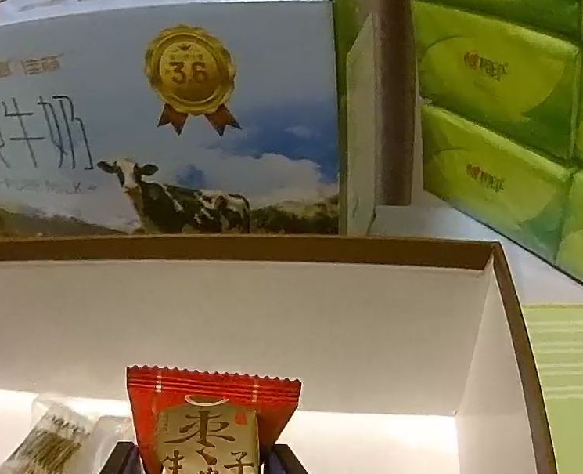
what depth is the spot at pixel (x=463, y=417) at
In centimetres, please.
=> 29.0
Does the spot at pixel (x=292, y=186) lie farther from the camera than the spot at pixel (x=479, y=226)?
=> No.
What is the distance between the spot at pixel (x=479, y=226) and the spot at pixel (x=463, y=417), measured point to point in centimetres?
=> 18.7
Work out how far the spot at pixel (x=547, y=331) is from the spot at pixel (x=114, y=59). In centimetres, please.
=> 30.1
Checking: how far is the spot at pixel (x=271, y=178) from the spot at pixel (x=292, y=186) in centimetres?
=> 1.2
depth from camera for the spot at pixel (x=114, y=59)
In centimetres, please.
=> 28.2
